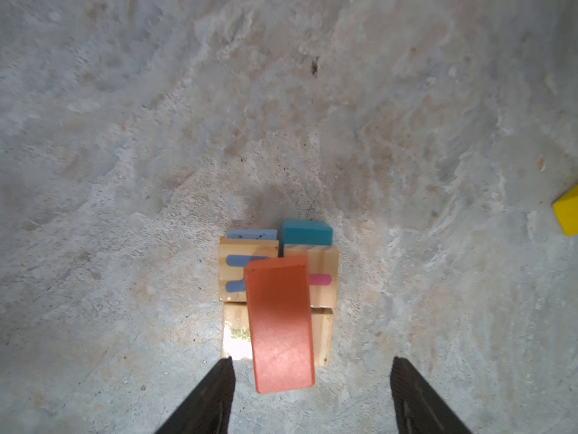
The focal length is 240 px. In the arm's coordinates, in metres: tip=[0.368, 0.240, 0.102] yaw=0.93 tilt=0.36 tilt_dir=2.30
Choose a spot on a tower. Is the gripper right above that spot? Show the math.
Tower: pixel (277, 286)
Spot straight below the gripper: (304, 337)
Offset right in the image ≈ -0.013 m
Offset up in the image ≈ 0.025 m
Image right, in the arm's axes = (cos(yaw), sin(yaw)) = (cos(0.93), sin(0.93)) = (0.598, 0.802)
Image up, in the arm's axes = (-sin(yaw), cos(yaw)) = (-0.802, 0.598)
Move = offset right * image right + offset up * image up = -0.013 * (0.598, 0.802) + 0.025 * (-0.802, 0.598) = (-0.028, 0.005) m
New position = tip + move = (0.368, 0.240) + (-0.028, 0.005) = (0.340, 0.245) m
Length of the move = sqrt((-0.028)^2 + 0.005^2) = 0.028 m
Lined up (within 0.02 m)? 0.028 >= 0.02, so no
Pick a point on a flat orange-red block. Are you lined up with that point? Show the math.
Flat orange-red block: pixel (279, 326)
Spot straight below the gripper: (304, 337)
Offset right in the image ≈ -0.012 m
Offset up in the image ≈ 0.006 m
Image right, in the arm's axes = (cos(yaw), sin(yaw)) = (cos(0.93), sin(0.93)) = (0.598, 0.802)
Image up, in the arm's axes = (-sin(yaw), cos(yaw)) = (-0.802, 0.598)
Move = offset right * image right + offset up * image up = -0.012 * (0.598, 0.802) + 0.006 * (-0.802, 0.598) = (-0.012, -0.006) m
New position = tip + move = (0.368, 0.240) + (-0.012, -0.006) = (0.356, 0.234) m
Length of the move = sqrt((-0.012)^2 + (-0.006)^2) = 0.013 m
Lined up (within 0.02 m)? 0.013 < 0.02, so yes
